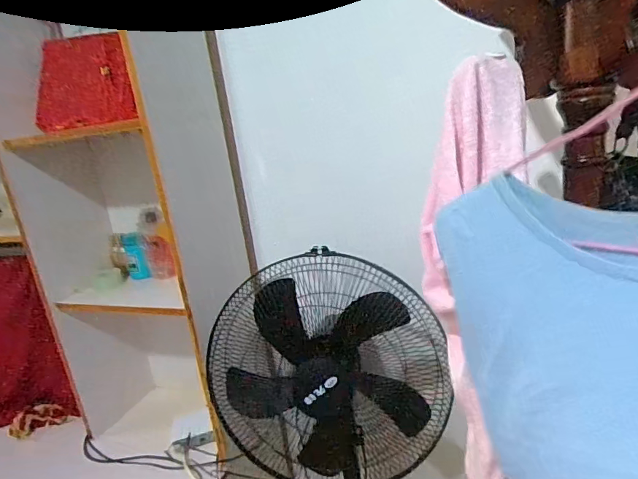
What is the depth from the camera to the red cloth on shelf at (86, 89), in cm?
99.4
